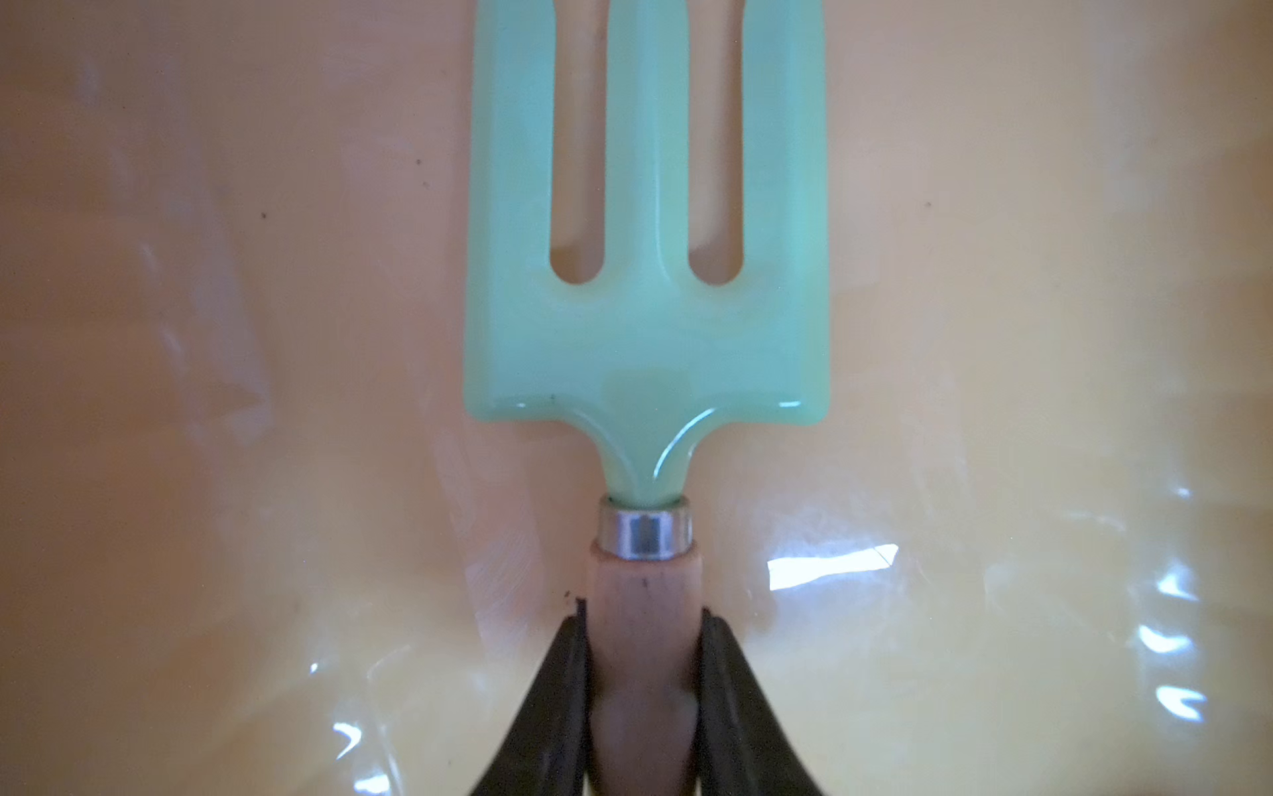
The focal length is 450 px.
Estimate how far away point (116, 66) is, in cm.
9.7
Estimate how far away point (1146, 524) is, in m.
0.091
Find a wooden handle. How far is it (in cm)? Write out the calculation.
Pixel: (643, 595)
Edges: (591, 669), (696, 671)
Apparent size = √((696 − 591)² + (671 − 669)²) = 105 px
Real size ≈ 1.9 cm
Distance from the camera = focal length × real size / apparent size = 450 × 1.9 / 105 = 8.1 cm
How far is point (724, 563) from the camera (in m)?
0.103
